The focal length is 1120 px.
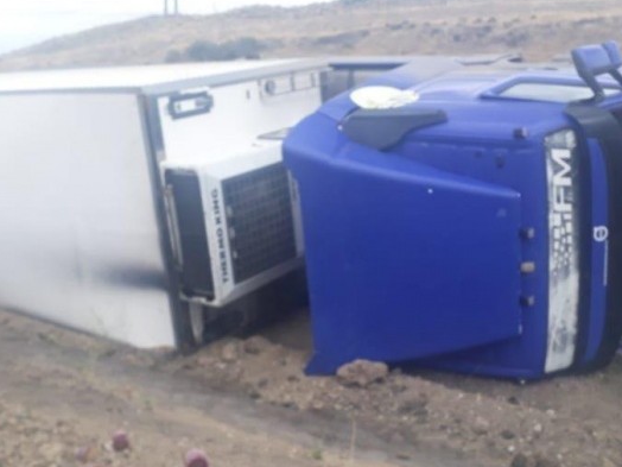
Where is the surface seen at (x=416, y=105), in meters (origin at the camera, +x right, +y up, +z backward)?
(0.56, 0.68, -5.99)

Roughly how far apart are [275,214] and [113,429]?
77.0 inches

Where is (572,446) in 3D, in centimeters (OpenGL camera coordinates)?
(121, -98, -519)

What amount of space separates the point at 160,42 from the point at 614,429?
3916cm

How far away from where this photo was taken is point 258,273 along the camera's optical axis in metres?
6.72

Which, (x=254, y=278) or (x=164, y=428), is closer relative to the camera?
(x=164, y=428)

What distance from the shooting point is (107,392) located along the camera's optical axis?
6.15m

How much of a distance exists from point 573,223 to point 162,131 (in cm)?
238

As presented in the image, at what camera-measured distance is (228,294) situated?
21.5 feet

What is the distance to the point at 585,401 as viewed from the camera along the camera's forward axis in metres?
5.71

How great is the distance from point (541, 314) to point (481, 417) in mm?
601

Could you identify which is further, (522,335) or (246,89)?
(246,89)

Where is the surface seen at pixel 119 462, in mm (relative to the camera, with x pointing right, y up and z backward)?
(-746, -891, -4369)

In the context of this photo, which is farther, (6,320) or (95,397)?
(6,320)

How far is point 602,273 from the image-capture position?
5.67 m

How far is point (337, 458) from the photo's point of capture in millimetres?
5142

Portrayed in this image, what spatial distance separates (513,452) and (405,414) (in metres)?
0.68

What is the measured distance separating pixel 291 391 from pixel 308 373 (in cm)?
25

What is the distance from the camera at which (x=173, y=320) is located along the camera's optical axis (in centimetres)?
674

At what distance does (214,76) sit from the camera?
6.96 metres

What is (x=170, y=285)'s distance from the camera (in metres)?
6.65
